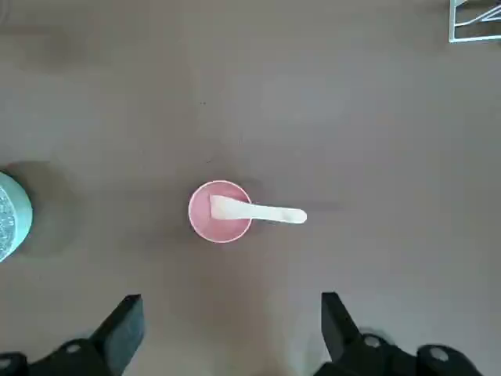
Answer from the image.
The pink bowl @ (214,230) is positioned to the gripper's left.
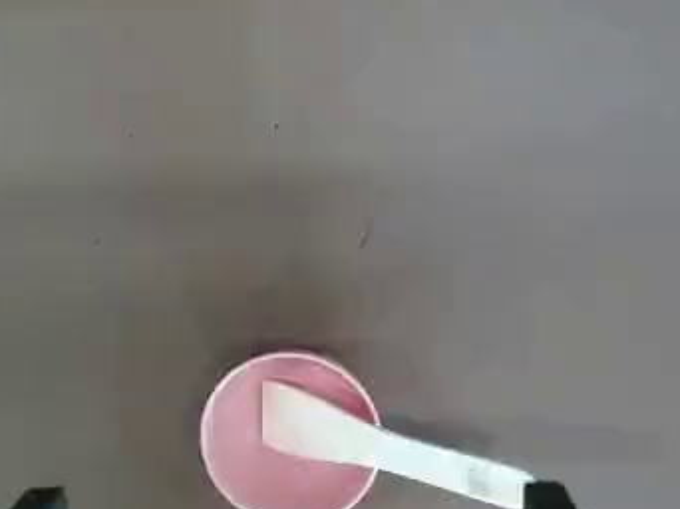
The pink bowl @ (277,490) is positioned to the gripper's left.
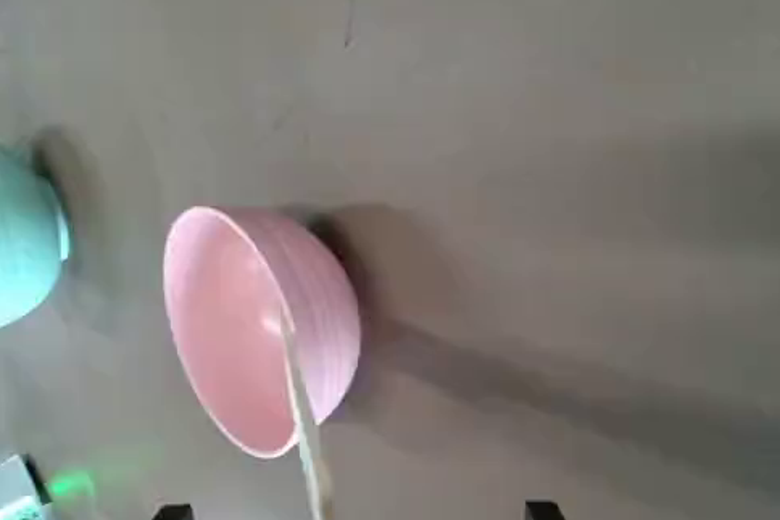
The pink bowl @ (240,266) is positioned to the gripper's left.
